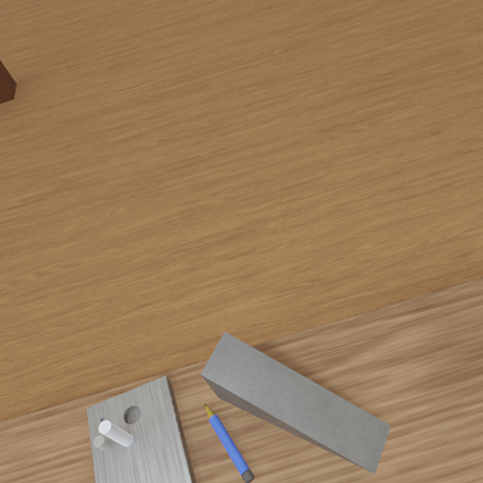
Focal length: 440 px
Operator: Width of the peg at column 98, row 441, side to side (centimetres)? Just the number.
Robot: 1.1
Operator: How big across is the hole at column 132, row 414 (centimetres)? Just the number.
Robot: 2.0
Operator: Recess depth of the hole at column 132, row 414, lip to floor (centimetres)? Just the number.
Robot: 1.0
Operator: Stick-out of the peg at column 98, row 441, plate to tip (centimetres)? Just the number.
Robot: 1.6
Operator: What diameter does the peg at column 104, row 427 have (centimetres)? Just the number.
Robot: 1.2
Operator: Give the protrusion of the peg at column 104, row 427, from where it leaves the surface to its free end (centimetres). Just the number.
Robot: 5.4
